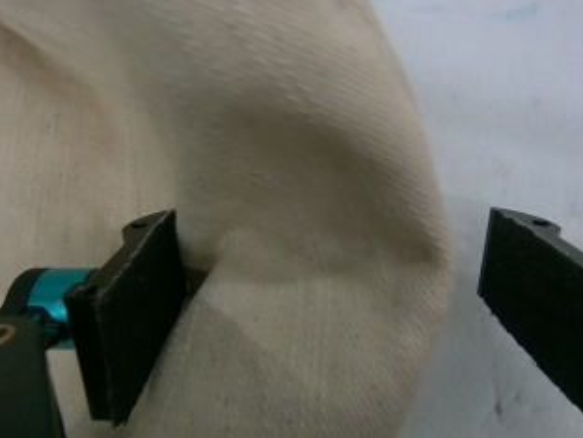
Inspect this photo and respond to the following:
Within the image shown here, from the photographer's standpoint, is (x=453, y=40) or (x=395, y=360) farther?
(x=453, y=40)

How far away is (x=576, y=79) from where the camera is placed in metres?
0.117

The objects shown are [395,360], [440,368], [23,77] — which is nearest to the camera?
[395,360]

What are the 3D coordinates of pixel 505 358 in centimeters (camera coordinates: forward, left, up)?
(10.6, -5.6, -3.7)

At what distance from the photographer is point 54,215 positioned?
0.379 ft

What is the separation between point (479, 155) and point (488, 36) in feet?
0.125

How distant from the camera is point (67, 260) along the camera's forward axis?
111 millimetres

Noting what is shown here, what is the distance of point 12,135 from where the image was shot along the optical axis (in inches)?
4.97

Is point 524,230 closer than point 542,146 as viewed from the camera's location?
Yes

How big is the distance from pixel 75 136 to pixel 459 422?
13.5 cm

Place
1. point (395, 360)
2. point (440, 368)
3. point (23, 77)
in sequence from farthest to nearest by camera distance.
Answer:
point (23, 77) → point (440, 368) → point (395, 360)

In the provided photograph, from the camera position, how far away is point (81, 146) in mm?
121

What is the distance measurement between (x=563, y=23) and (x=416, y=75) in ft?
0.151

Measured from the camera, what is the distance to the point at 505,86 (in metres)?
0.119

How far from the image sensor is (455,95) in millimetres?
120

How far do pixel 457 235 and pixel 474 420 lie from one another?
0.158 ft

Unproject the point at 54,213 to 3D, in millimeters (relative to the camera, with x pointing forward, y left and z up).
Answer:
(116, 68, 2)

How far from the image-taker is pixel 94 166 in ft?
0.389

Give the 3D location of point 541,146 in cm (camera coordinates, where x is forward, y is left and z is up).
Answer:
(11.5, -7.1, 2.1)

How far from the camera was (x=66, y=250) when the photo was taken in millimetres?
112

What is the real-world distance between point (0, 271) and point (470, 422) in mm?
134

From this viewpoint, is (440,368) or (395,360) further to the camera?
(440,368)

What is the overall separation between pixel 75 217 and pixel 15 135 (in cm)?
3.8
